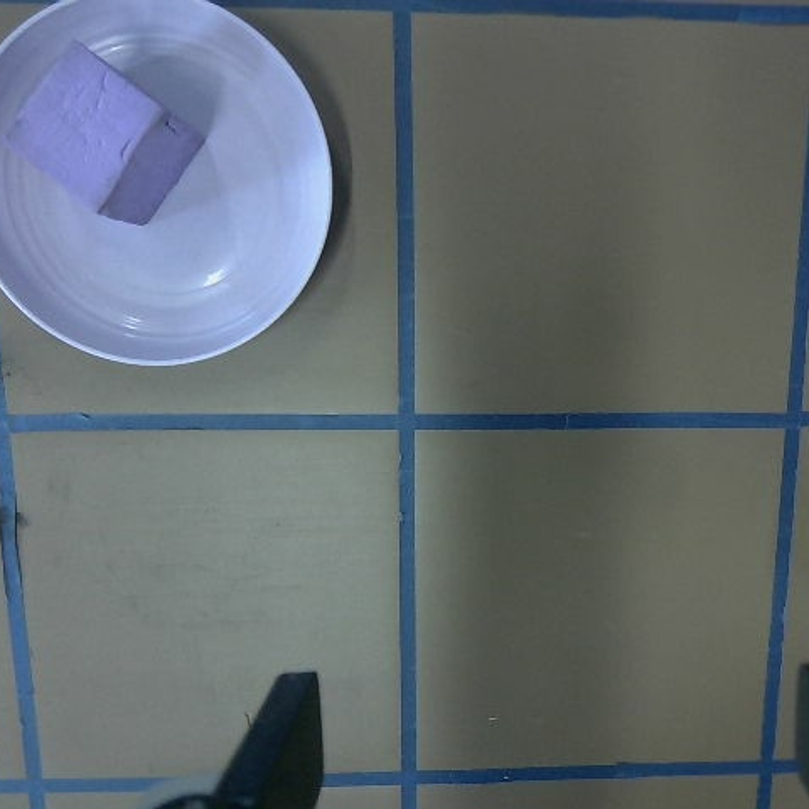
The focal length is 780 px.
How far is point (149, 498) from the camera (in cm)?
47.4
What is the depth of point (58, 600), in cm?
48.1
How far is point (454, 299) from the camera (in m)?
0.465
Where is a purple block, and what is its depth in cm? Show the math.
Location: (88, 127)
Edge pixels: (66, 188), (140, 90)
Span in the image = √((140 − 66)² + (188 − 90)²) = 123 px
Physical span ≈ 6.1 cm
Depth = focal length × physical span ÷ span in the image = 780 × 6.1 ÷ 123 = 38.7 cm
